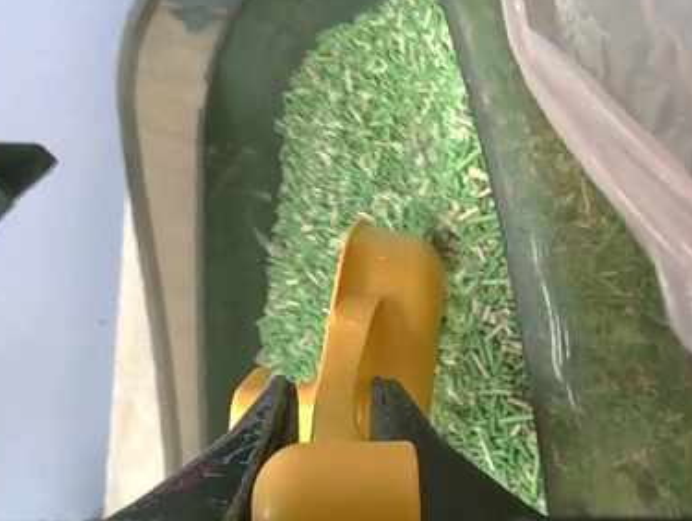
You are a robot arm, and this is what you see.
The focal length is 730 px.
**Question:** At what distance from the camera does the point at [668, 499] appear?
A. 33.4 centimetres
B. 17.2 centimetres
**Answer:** B

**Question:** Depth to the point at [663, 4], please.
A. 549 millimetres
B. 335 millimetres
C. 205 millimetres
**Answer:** C

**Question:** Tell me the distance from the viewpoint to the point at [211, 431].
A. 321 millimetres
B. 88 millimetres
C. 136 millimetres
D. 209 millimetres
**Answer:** A

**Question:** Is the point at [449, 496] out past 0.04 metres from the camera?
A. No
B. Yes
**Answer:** B

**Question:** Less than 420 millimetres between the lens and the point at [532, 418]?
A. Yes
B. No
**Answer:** A

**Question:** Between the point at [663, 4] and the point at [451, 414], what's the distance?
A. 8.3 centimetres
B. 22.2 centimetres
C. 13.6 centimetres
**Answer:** C

